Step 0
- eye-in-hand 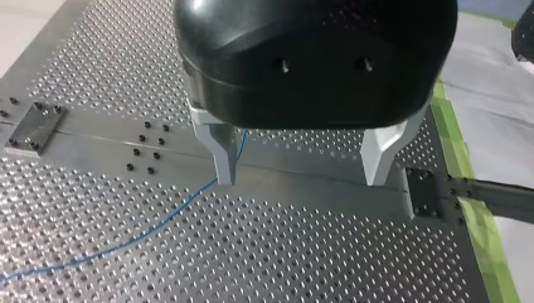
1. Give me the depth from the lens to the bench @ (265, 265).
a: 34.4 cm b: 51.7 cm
b
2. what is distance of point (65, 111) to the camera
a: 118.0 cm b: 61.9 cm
b
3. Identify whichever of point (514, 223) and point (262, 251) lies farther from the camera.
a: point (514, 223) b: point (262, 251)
a
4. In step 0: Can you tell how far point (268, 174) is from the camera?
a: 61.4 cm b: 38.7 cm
a
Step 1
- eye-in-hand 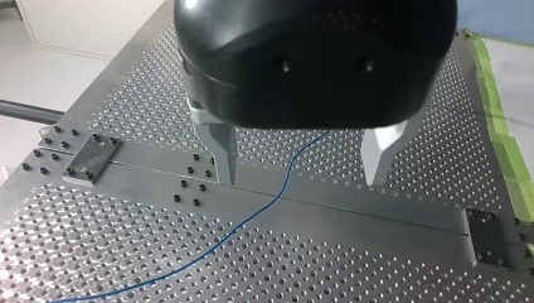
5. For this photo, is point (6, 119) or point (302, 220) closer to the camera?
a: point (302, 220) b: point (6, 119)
a
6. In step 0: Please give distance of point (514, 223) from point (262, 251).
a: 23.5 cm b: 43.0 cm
b
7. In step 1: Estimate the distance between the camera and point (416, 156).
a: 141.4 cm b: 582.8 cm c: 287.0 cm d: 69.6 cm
d
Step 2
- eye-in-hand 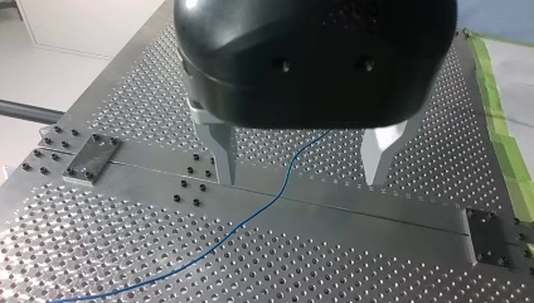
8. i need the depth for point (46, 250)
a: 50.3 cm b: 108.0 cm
a
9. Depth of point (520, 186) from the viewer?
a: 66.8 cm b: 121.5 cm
a
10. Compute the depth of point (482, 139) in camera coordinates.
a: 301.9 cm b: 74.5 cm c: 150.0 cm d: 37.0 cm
b
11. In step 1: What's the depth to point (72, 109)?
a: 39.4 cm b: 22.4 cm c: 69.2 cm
c
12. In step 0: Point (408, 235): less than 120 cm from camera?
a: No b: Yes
b
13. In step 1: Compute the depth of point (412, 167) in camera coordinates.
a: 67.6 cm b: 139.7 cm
a
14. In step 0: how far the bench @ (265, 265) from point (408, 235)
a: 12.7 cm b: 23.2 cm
b
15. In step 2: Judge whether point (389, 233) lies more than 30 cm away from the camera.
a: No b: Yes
b
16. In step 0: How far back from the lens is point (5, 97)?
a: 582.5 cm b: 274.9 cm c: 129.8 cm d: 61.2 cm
d
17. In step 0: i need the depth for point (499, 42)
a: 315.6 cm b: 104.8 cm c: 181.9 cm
b
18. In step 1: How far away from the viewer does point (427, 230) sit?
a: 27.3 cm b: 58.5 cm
b
